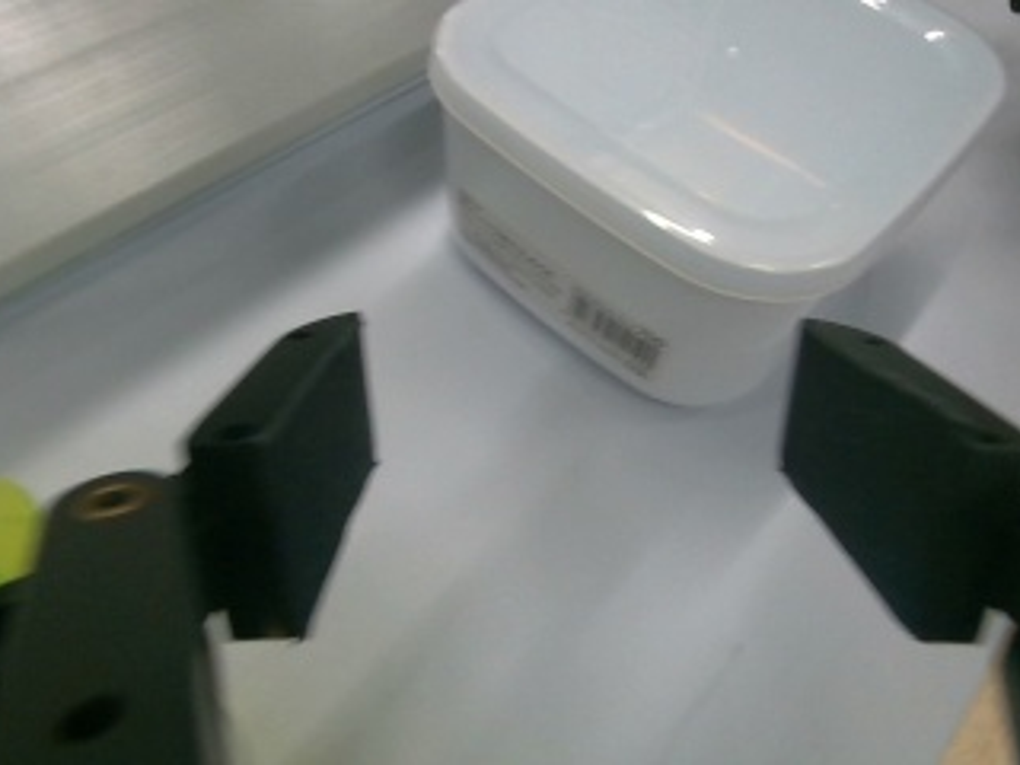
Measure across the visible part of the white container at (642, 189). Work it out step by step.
True size ~ 10.9 cm
Edges: (454, 202), (919, 202)
Apparent size = 919 - 454 = 465 px
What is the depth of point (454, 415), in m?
0.179
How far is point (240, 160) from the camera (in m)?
0.208
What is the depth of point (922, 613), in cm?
8.1
